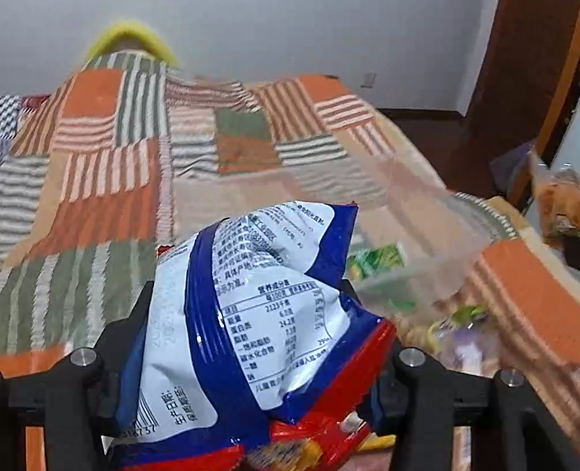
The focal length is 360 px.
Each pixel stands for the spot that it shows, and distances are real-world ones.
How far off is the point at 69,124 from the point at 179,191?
1.003ft

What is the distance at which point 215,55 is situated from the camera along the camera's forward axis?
4.741 feet

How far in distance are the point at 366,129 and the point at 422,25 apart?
152.5cm

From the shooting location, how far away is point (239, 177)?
0.54 m

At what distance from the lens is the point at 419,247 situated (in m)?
0.37

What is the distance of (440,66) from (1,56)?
2417mm

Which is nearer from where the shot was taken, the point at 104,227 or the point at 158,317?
the point at 158,317

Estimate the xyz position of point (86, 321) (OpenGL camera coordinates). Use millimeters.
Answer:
(-174, -80, -268)

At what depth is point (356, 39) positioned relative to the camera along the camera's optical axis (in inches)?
64.15

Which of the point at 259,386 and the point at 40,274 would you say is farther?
the point at 40,274

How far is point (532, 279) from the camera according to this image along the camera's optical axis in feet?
1.12

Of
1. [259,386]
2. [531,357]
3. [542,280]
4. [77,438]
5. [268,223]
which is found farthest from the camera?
[542,280]

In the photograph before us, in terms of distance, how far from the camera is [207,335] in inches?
3.09

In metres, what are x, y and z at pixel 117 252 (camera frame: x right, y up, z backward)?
(-0.174, -0.020, -0.331)

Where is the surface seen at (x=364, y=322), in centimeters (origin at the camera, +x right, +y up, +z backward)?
(1.8, -2.1, -8.4)

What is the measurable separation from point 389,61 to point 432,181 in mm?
1496

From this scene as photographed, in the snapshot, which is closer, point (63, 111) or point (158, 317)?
point (158, 317)

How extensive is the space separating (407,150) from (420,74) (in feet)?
5.29

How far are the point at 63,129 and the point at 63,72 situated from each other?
1.01m

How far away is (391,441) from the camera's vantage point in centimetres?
20.1

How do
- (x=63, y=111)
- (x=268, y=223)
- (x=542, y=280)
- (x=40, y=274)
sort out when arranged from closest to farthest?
1. (x=268, y=223)
2. (x=40, y=274)
3. (x=542, y=280)
4. (x=63, y=111)

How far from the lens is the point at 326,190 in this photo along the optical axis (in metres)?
0.50

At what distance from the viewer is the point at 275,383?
76mm
